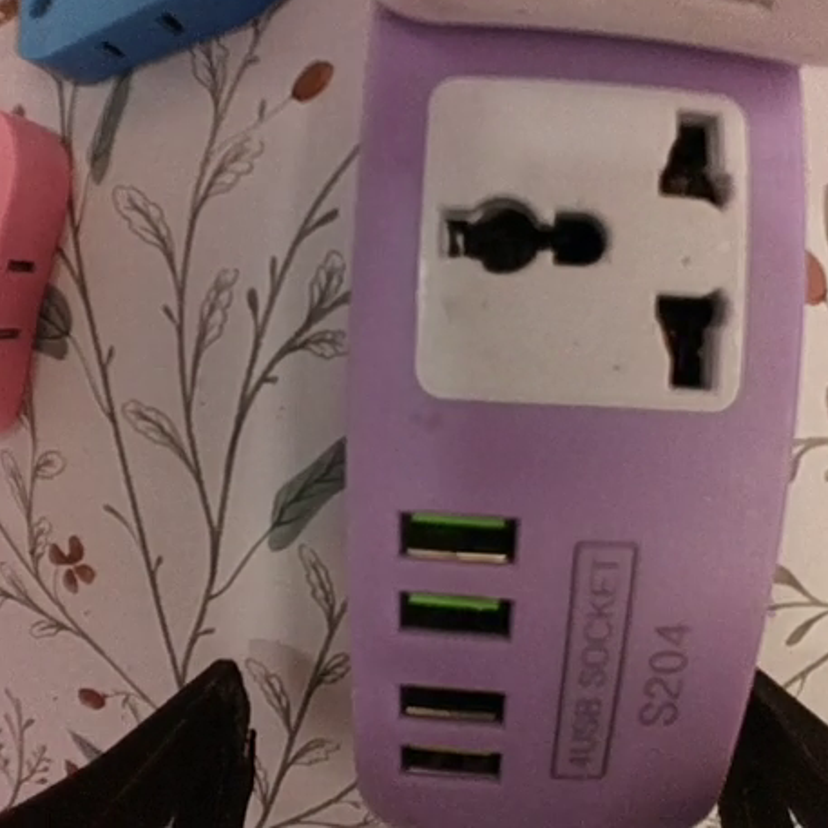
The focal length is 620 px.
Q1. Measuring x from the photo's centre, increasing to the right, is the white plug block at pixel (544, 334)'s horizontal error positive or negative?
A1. Positive

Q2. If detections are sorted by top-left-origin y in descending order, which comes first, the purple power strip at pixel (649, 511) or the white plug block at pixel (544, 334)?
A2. The purple power strip

